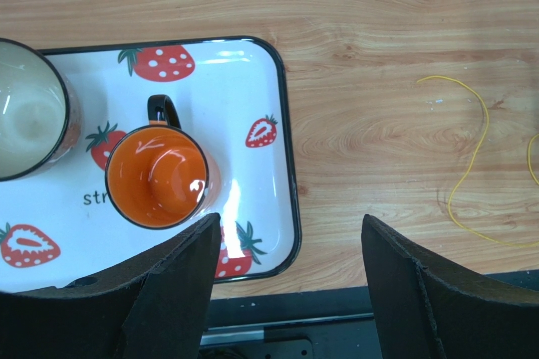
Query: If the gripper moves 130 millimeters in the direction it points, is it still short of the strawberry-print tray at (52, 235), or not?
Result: no
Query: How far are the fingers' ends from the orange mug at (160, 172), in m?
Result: roughly 0.250 meters
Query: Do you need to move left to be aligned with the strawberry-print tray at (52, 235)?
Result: yes
